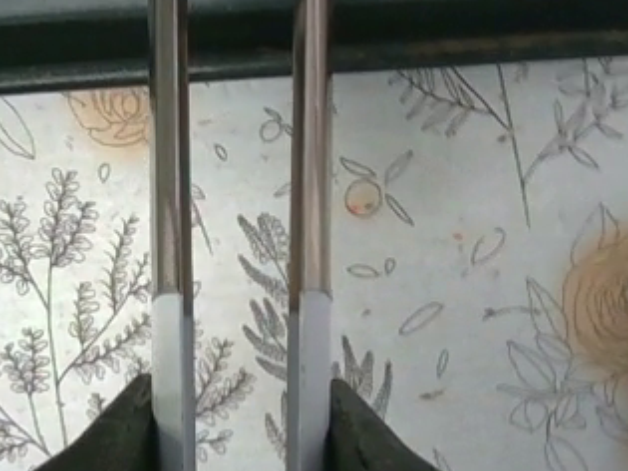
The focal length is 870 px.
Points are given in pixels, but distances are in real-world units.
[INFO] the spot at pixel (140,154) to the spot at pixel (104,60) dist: 3.3 cm
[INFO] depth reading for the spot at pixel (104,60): 18.7 cm
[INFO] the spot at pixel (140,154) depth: 21.5 cm
